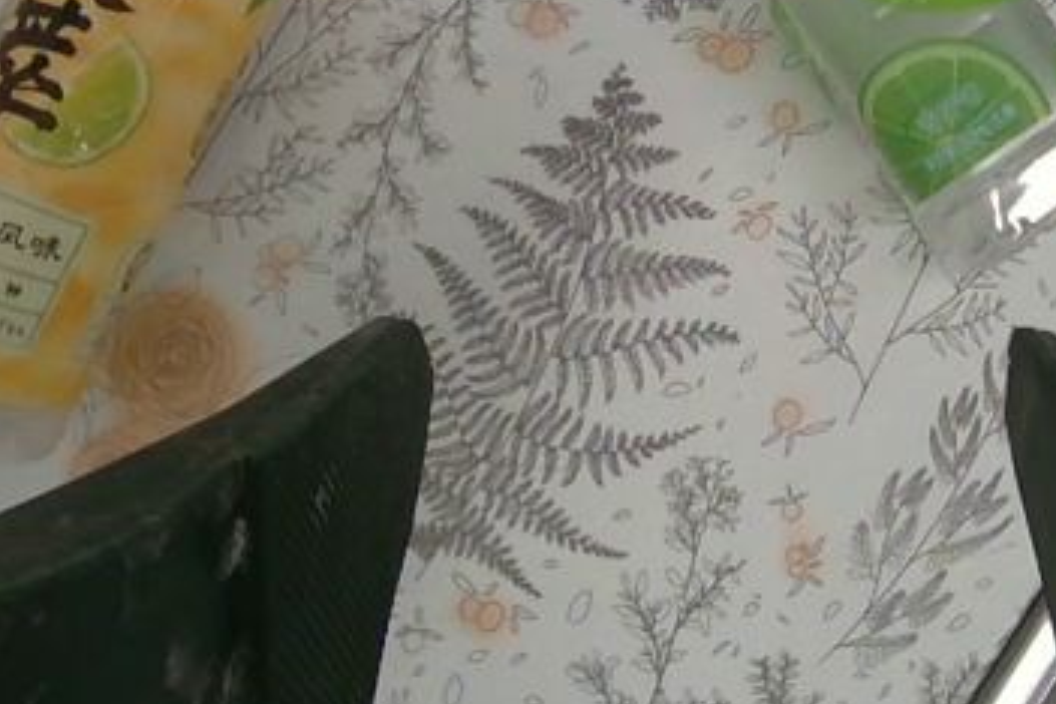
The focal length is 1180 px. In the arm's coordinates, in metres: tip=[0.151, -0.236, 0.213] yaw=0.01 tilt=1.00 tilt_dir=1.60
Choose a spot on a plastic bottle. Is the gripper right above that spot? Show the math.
Plastic bottle: at (997, 136)
Where the gripper would land: (746, 351)
Offset right in the image ≈ 0.066 m
Offset up in the image ≈ 0.053 m
Image right, in the arm's axes = (cos(yaw), sin(yaw)) = (cos(0.01), sin(0.01)) = (1.000, 0.010)
Image up, in the arm's axes = (-sin(yaw), cos(yaw)) = (-0.010, 1.000)
Move = offset right · image right + offset up · image up = 0.066 · (1.000, 0.010) + 0.053 · (-0.010, 1.000) = (0.065, 0.054) m
Goal = tip + move = (0.151, -0.236) + (0.065, 0.054) = (0.216, -0.182) m
Distance to move = √(0.065² + 0.054²) = 0.085 m
Lined up (within 0.02 m)? 0.085 ≥ 0.02, so no
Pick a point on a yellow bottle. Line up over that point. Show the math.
Yellow bottle: at (55, 172)
Where the gripper would land: (746, 351)
Offset right in the image ≈ -0.179 m
Offset up in the image ≈ 0.046 m
Image right, in the arm's axes = (cos(yaw), sin(yaw)) = (cos(0.01), sin(0.01)) = (1.000, 0.010)
Image up, in the arm's axes = (-sin(yaw), cos(yaw)) = (-0.010, 1.000)
Move = offset right · image right + offset up · image up = -0.179 · (1.000, 0.010) + 0.046 · (-0.010, 1.000) = (-0.179, 0.044) m
Goal = tip + move = (0.151, -0.236) + (-0.179, 0.044) = (-0.028, -0.192) m
Distance to move = √((-0.179)² + 0.044²) = 0.184 m
Lined up already (within 0.02 m)? 0.184 ≥ 0.02, so no
